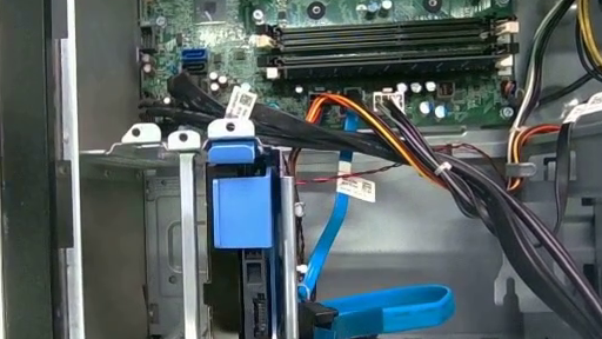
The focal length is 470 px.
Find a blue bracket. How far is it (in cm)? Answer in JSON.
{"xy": [410, 308], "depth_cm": 19.0}
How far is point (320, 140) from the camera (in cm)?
25.4
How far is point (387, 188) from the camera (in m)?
0.33
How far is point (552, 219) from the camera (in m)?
0.24
